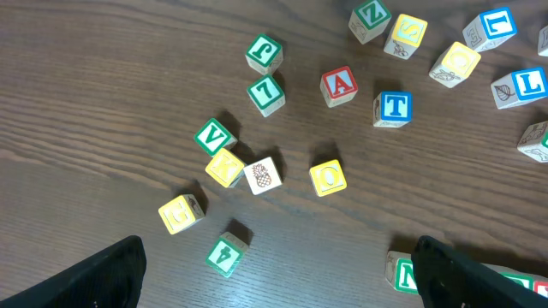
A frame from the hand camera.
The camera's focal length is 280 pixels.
Is the width of the yellow-faced cube at pixel (x=326, y=174) above 6.3 cm? Yes or no? no
Determine the physical width of the yellow block at pixel (x=409, y=26). Use a full sentence. The real width of the yellow block at pixel (x=409, y=26) is roughly 3.0 cm.
Guess how far the yellow-faced cube at pixel (x=326, y=174) is from the lens. Use a full sentence. The distance between the camera and the yellow-faced cube at pixel (x=326, y=174) comes out to 27.5 cm.
Tell me the distance from the camera to the blank yellow cube at pixel (x=181, y=213). Use a full sentence. The distance between the camera and the blank yellow cube at pixel (x=181, y=213) comes out to 28.0 cm.
